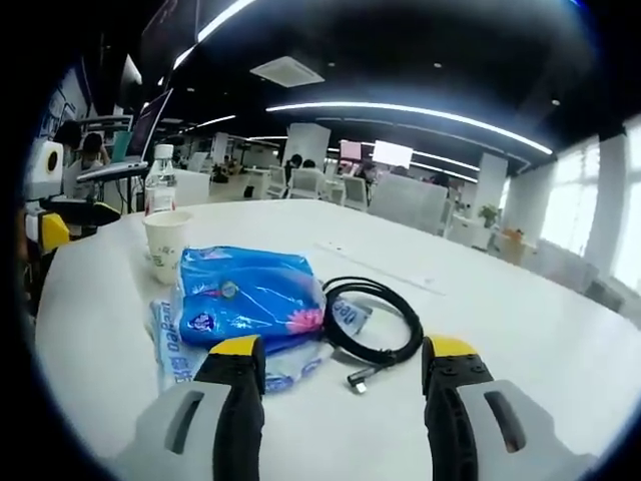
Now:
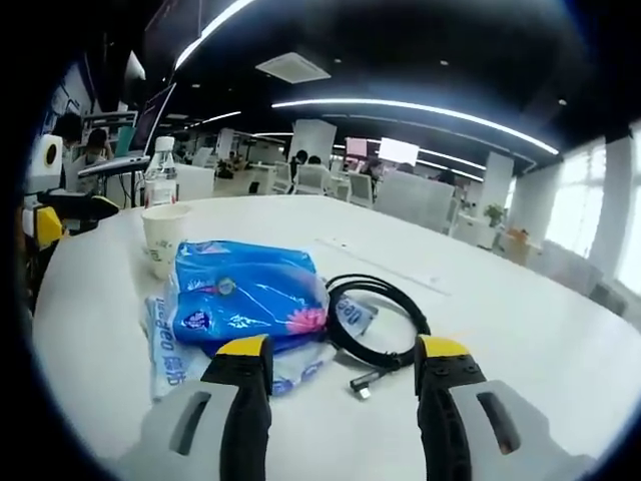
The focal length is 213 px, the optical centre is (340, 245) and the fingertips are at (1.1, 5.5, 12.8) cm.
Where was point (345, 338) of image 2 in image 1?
[342, 337]
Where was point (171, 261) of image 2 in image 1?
[175, 266]
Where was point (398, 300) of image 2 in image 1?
[391, 300]
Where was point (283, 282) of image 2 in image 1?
[283, 284]
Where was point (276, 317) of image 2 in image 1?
[277, 317]
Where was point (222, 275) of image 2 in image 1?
[225, 278]
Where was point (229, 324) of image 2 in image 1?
[232, 324]
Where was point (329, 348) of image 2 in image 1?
[326, 346]
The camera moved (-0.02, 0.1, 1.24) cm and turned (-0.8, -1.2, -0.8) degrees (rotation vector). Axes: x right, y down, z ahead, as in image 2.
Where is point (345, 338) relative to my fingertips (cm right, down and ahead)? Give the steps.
Same point in image 1: (342, 337)
Lens distortion: small
Corrected for the turn = (342, 337) rotated by (0.8, 1.2, 0.8) degrees = (345, 334)
Shift in y = 334 − 338 = -4 px, too small to triangulate
Depth by eye ≈ 17.2 cm
Right of the camera ≈ 0.5 cm
Down from the camera ≈ 8.1 cm
From the fingertips = (right, down, depth) − fingertips = (0.5, 8.1, 17.2) − (1.1, 5.5, 12.8) = (-0.6, 2.6, 4.4) cm
Between the fingers? no
